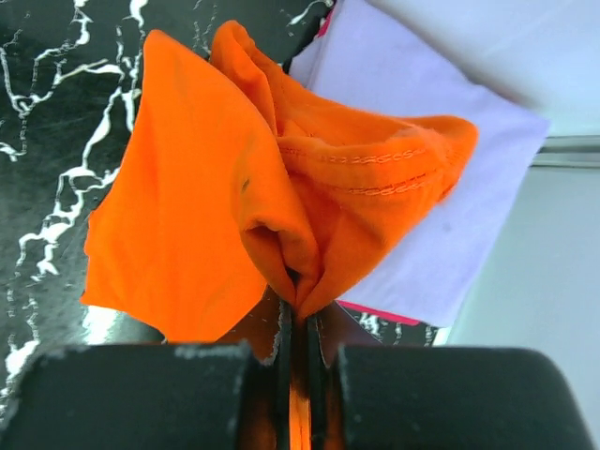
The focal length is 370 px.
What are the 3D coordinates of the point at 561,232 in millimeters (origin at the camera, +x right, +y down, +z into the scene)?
(283, 3, 399)

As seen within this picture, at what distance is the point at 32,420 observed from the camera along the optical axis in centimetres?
3.0

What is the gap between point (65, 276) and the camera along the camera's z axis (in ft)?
0.874

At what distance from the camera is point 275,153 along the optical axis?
0.117m

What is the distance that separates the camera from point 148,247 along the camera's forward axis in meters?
0.205

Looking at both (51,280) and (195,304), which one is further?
(51,280)

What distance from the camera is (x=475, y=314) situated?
0.463 metres

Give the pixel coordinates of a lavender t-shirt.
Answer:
(422, 112)

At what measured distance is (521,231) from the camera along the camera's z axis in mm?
439

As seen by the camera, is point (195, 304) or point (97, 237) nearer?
point (195, 304)

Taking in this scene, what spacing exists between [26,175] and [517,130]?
40.6 centimetres

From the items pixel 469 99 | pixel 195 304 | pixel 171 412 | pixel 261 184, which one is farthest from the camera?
pixel 469 99

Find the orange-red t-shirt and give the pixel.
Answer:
(217, 207)

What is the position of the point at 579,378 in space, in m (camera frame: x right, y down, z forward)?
(0.264, 0.143, 0.347)

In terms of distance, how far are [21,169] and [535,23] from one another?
366 mm

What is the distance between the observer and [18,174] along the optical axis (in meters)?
0.244

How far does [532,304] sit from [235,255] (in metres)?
0.382

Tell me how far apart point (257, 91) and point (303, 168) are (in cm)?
6.5

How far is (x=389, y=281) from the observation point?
0.333 meters

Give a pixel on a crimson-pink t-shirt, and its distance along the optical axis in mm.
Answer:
(380, 314), 355 mm
